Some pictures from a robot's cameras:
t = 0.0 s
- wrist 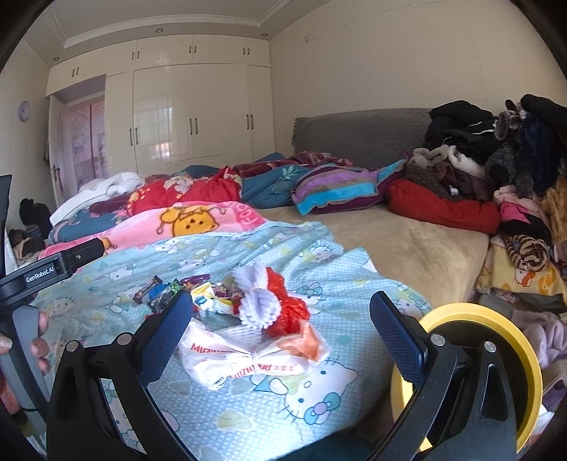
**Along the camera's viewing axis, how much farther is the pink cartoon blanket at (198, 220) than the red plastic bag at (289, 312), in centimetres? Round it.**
39

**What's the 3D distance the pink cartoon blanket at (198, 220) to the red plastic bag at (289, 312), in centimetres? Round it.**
50

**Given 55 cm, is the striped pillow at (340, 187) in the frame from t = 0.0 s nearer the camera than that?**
No.

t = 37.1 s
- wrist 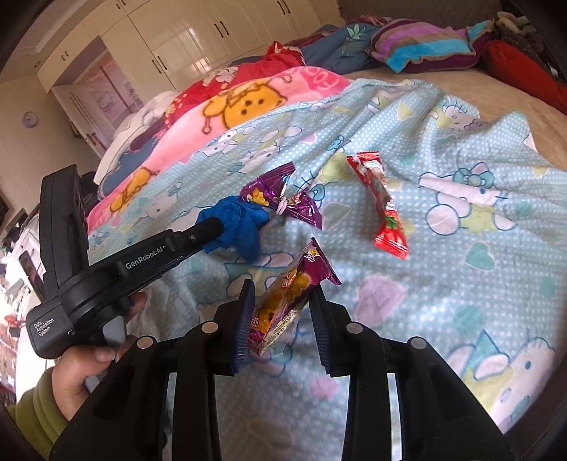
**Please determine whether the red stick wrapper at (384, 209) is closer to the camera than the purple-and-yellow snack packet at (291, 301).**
No.

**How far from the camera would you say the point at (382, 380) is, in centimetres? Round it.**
5

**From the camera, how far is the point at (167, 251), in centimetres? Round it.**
11

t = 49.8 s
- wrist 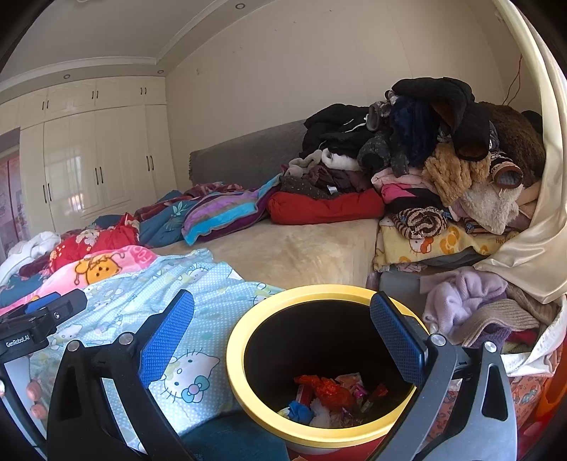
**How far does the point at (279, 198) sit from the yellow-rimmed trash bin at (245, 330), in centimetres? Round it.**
73

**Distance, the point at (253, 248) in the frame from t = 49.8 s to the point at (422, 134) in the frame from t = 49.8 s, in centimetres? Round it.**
76

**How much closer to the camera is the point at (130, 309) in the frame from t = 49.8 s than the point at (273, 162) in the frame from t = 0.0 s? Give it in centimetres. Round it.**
110

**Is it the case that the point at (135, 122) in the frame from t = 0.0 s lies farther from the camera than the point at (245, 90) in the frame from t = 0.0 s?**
No.

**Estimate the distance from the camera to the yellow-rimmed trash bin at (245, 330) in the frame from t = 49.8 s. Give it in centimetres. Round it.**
27

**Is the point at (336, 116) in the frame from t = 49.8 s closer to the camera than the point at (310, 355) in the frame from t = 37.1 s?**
No.

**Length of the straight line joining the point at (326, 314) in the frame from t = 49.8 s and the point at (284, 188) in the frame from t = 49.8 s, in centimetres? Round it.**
72

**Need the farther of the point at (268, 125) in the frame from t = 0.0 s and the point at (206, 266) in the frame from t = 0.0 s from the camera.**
point at (268, 125) in the frame from t = 0.0 s

